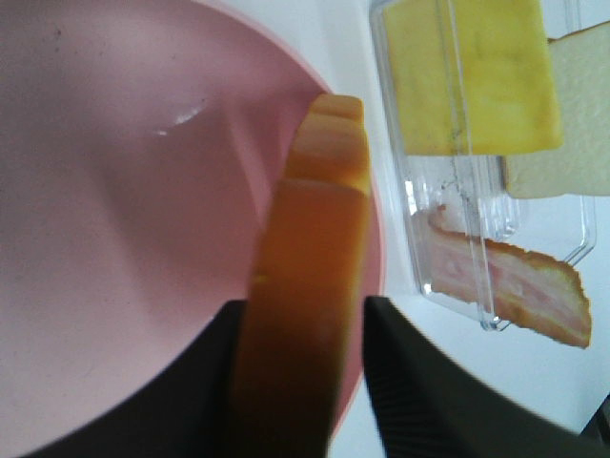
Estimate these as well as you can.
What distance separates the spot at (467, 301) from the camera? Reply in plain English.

The spot at (467, 301) lies at roughly 26.0 cm from the camera.

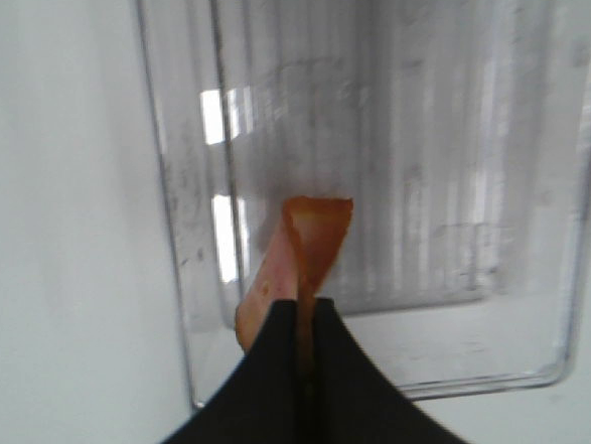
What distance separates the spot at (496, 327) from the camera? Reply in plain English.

The spot at (496, 327) lies at roughly 22.4 cm from the camera.

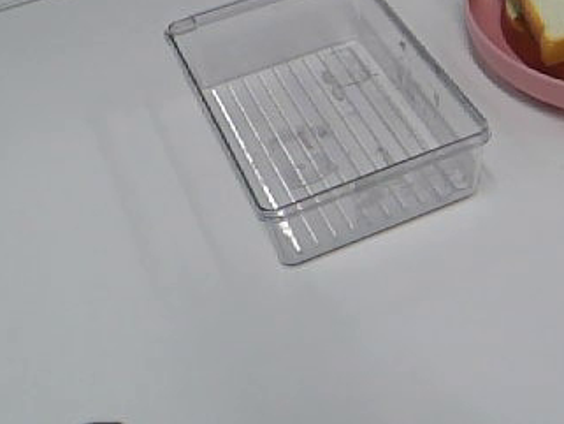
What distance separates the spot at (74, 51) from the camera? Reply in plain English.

The spot at (74, 51) lies at roughly 64.6 cm from the camera.

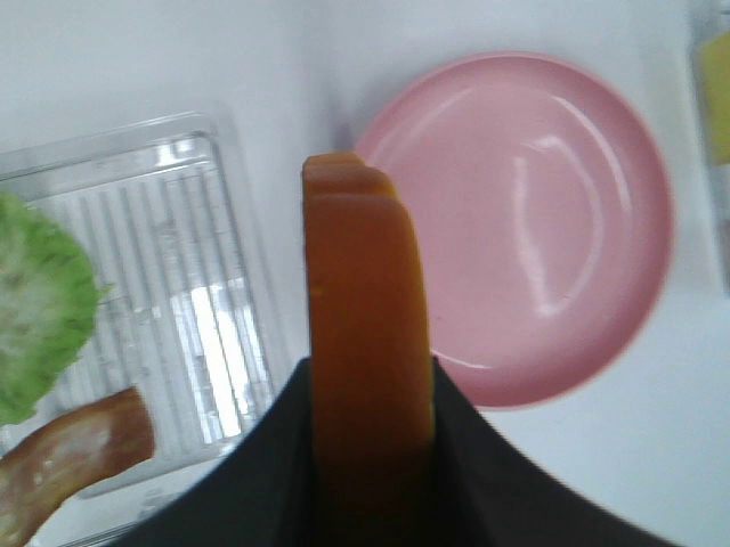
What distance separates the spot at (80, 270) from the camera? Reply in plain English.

The spot at (80, 270) lies at roughly 31.9 cm from the camera.

